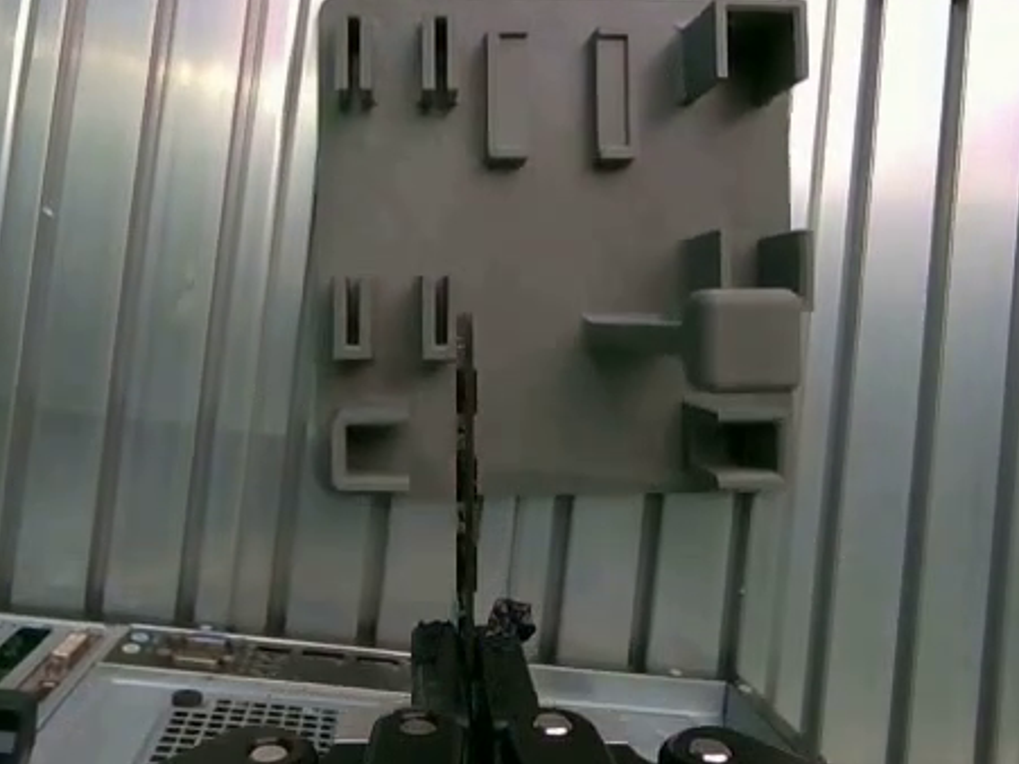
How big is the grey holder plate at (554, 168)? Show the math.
Actual size ≈ 20.2 cm
Edge pixels: (313, 245), (805, 250)
Size in pixels = sqrt((805 - 313)^2 + (250 - 245)^2) = 492 px
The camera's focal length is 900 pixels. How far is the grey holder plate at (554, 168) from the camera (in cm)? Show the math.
Distance = focal length * actual size / size in pixels = 900 * 20.2 / 492 = 37.0 cm
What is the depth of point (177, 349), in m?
0.39
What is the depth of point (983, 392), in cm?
39.7
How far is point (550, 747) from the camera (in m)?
0.11
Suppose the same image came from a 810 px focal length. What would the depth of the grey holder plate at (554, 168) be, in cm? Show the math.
Distance = focal length * actual size / size in pixels = 810 * 20.2 / 492 = 33.3 cm
